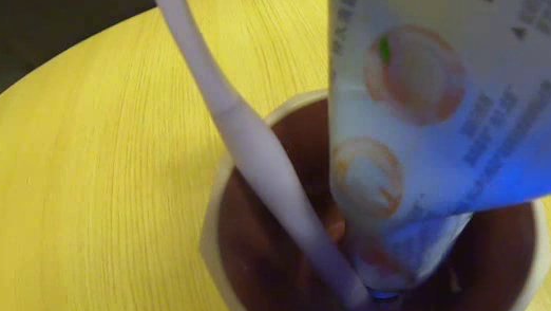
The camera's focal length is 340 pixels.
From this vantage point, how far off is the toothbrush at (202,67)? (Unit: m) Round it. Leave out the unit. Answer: 0.07
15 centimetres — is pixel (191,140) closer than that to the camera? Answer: no
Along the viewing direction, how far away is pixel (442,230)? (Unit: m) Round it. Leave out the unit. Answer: 0.06
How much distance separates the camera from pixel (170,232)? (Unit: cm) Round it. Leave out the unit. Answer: 20
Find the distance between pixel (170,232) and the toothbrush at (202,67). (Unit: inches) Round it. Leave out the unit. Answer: 6
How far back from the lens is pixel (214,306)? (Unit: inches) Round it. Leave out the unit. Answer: 6
